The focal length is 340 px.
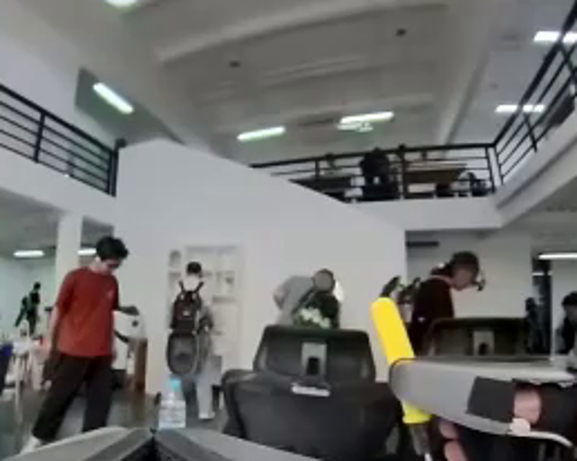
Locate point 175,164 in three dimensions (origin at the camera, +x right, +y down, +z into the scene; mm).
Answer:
(-1476, -930, 4446)

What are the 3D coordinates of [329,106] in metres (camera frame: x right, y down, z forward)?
(0.959, -2.610, 7.484)

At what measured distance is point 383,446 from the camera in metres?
0.988

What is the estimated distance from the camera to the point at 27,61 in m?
3.218

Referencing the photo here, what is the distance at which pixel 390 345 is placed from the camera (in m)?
0.227

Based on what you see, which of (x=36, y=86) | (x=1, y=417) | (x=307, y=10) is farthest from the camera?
(x=307, y=10)

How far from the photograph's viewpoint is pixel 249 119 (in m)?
7.651

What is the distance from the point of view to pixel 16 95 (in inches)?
118.01

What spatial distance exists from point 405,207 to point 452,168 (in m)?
1.276

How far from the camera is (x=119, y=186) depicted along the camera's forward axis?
14.776 feet

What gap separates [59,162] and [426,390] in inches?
188.35

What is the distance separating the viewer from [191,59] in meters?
5.920

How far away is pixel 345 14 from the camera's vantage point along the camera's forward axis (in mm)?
5427

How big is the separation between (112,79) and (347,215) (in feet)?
13.466

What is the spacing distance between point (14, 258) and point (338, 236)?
553.9 cm

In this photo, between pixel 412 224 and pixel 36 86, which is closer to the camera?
pixel 36 86

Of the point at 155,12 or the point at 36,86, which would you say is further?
the point at 155,12

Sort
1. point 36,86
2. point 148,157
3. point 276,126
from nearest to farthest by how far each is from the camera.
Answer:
1. point 36,86
2. point 148,157
3. point 276,126

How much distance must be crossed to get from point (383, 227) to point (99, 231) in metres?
4.023

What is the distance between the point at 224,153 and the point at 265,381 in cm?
750.1

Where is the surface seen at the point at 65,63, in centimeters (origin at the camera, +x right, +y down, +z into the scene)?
(-288.4, -249.6, 384.9)

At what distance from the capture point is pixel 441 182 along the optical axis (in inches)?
218.43

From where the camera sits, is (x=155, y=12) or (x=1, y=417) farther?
(x=155, y=12)
